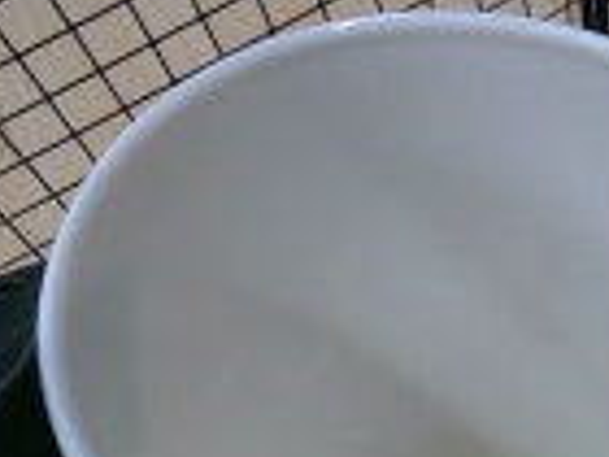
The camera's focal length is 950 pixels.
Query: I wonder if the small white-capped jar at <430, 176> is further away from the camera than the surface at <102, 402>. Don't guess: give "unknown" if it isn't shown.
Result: unknown
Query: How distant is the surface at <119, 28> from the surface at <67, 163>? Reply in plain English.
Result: That's roughly 0.071 m.
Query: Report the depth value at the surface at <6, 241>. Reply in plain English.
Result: Somewhere near 0.331 m.
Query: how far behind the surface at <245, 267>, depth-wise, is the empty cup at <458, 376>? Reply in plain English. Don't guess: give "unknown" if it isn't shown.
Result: Just about 0.026 m.
